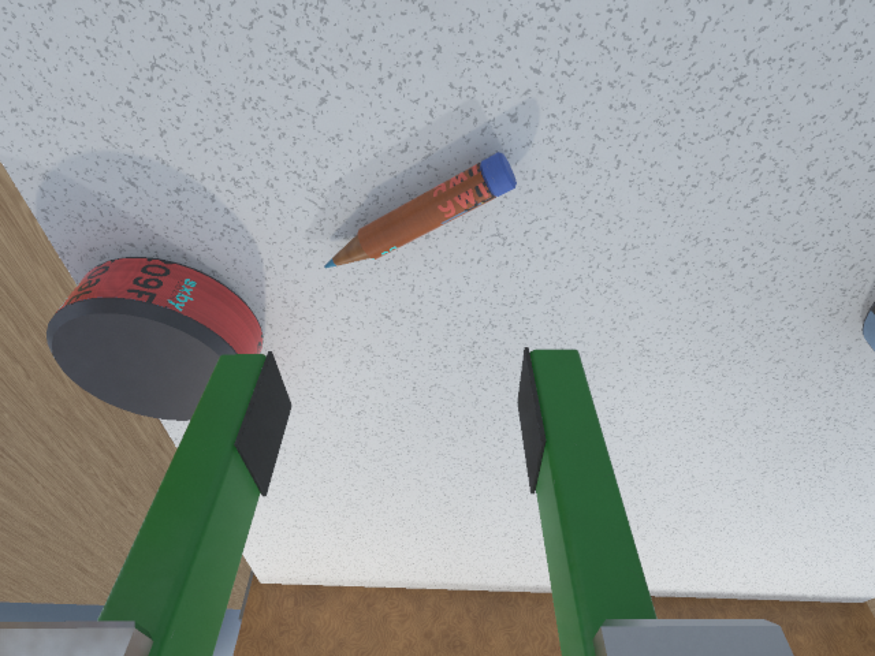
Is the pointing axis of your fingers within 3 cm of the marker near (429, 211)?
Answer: Yep.
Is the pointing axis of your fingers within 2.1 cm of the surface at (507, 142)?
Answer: Nope.
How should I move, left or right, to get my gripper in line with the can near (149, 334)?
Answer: Confirmed: left.
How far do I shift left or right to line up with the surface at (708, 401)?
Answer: Estimate: 16.9 cm right.
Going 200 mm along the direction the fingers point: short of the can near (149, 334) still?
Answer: Nope.
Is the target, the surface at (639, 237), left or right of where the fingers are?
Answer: For the surface at (639, 237), it's right.
